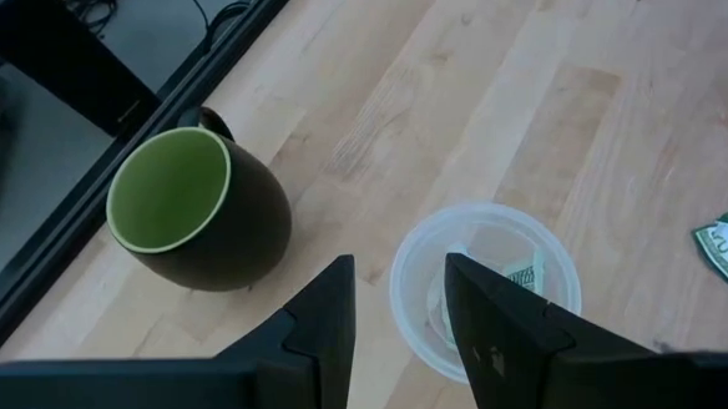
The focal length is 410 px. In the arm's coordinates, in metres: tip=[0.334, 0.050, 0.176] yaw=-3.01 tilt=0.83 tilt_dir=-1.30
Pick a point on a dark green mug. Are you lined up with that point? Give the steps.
Dark green mug: pixel (196, 211)
Where the gripper would land if lowered straight down: (415, 337)
Gap right in the picture ≈ -0.149 m
Gap up in the picture ≈ 0.088 m
Picture right, in the arm's axes = (cos(yaw), sin(yaw)) = (cos(-3.01), sin(-3.01)) = (-0.991, -0.131)
Picture up, in the arm's axes = (-sin(yaw), cos(yaw)) = (0.131, -0.991)
Move = gap right * picture right + gap up * picture up = -0.149 * (-0.991, -0.131) + 0.088 * (0.131, -0.991) = (0.159, -0.068) m
Target = tip + move = (0.334, 0.050) + (0.159, -0.068) = (0.493, -0.018) m
Length of the move = sqrt(0.159^2 + (-0.068)^2) = 0.173 m
Lined up (within 0.02 m)? 0.173 >= 0.02, so no
